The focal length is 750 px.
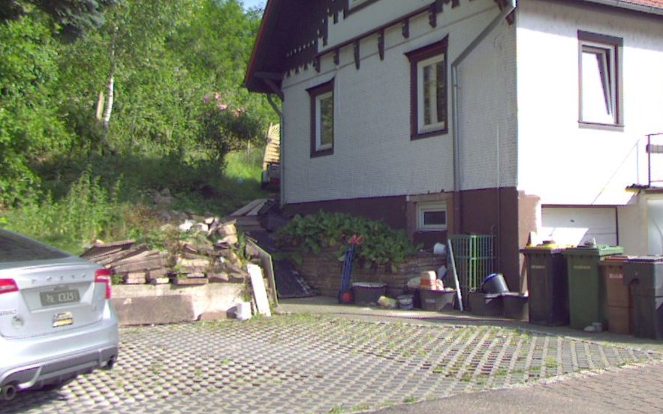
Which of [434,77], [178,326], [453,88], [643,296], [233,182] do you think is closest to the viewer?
[643,296]

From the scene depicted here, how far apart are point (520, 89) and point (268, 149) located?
14709mm

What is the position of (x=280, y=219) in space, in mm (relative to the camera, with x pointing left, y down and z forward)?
(1093, 257, 15908)

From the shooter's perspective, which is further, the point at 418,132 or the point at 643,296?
the point at 418,132

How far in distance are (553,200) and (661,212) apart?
6.76 ft

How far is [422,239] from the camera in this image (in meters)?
13.6

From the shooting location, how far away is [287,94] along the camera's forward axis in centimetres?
1867

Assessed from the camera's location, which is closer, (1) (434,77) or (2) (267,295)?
(2) (267,295)

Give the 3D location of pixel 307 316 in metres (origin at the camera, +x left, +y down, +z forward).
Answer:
(0.33, 1.46, 10.38)

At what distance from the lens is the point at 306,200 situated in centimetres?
1770

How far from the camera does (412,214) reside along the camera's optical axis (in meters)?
13.9

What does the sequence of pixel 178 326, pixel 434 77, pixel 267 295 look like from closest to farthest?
pixel 178 326
pixel 267 295
pixel 434 77

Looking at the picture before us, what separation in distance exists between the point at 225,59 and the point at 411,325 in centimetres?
3494

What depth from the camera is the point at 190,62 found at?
3916cm

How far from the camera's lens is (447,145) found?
42.8 feet

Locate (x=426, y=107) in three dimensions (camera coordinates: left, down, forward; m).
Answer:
(-1.80, -1.79, 14.02)

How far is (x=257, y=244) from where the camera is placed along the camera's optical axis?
12.3m

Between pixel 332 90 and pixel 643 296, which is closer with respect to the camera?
pixel 643 296

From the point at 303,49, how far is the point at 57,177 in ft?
21.7

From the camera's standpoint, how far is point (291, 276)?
44.9 ft

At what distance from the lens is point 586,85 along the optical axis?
13.4m

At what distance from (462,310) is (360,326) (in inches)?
89.2

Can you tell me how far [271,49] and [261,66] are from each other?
470 mm
